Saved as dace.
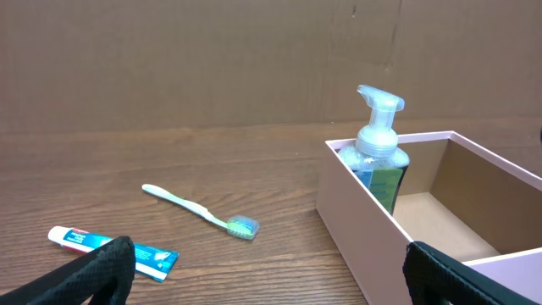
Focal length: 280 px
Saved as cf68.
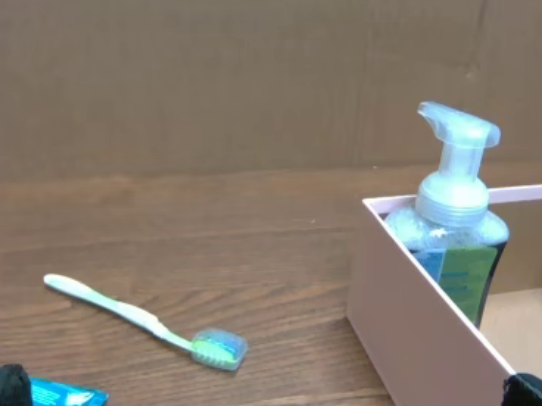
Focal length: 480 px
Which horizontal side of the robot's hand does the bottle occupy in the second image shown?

Right.

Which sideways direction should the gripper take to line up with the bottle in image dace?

Right.

